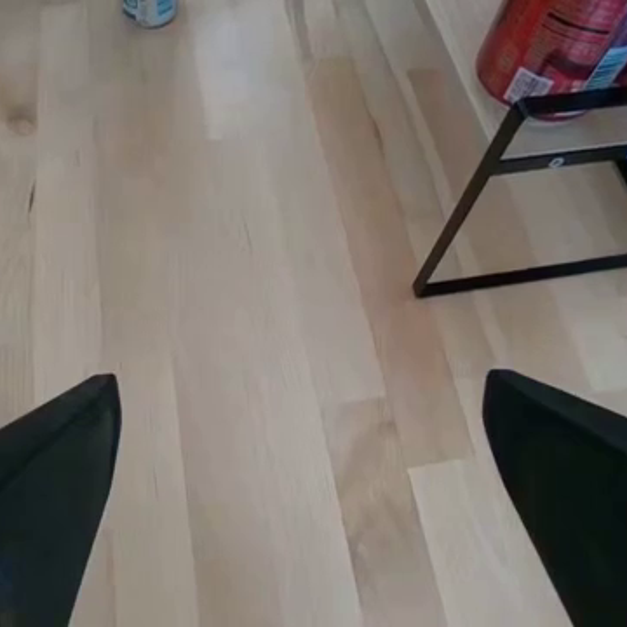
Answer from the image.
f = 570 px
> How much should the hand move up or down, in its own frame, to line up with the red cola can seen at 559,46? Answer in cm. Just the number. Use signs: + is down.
-7.9
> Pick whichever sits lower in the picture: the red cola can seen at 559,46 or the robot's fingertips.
the robot's fingertips
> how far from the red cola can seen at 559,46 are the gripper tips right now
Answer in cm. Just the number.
23.4
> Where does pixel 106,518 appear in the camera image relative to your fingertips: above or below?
below
